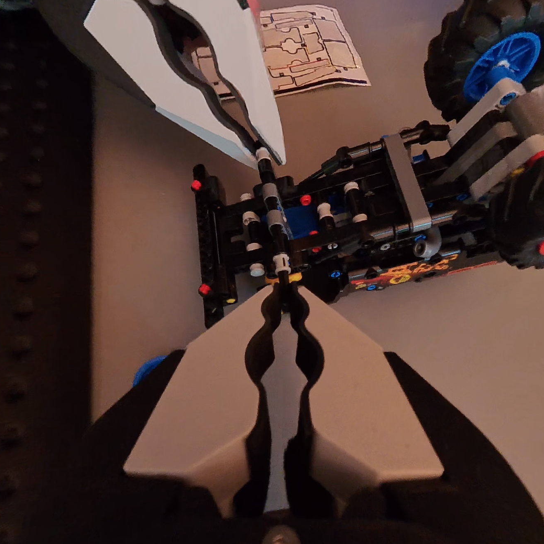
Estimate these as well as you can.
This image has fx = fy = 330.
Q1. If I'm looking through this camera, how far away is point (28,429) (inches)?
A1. ~6.0 inches

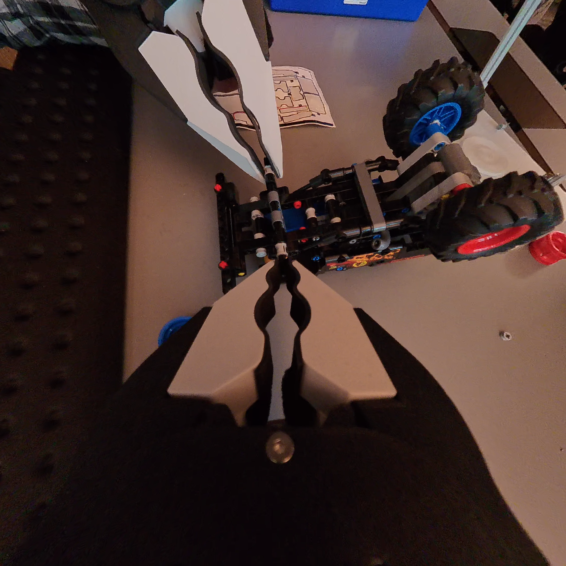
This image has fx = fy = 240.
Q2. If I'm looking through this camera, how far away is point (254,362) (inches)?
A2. ~2.8 inches

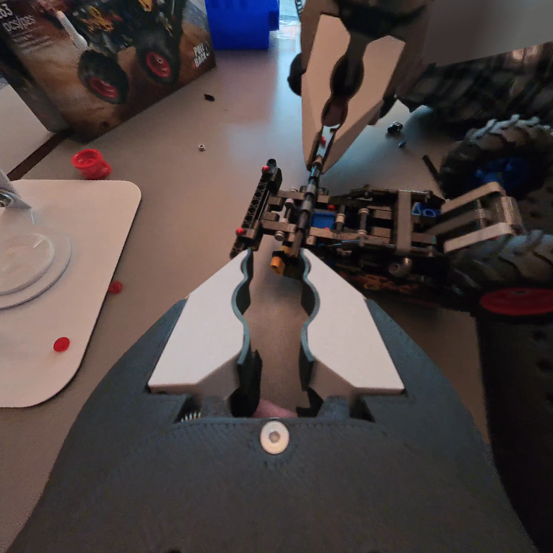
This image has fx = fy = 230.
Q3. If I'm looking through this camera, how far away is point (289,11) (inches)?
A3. ~19.7 inches

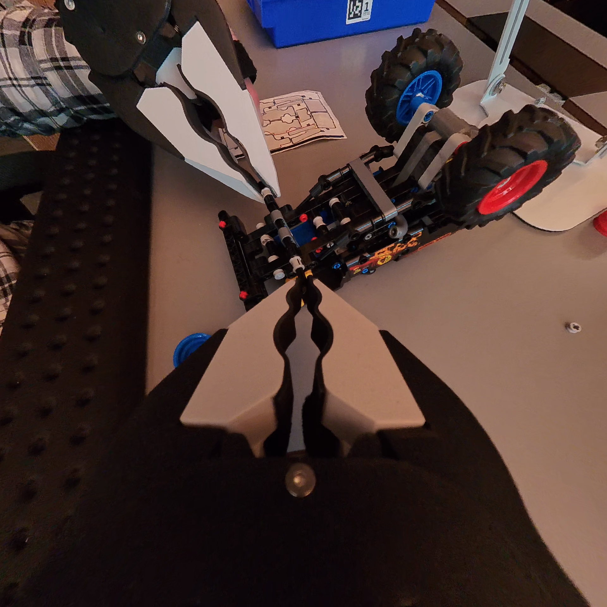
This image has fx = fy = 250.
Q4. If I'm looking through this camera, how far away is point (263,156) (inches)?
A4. ~6.9 inches

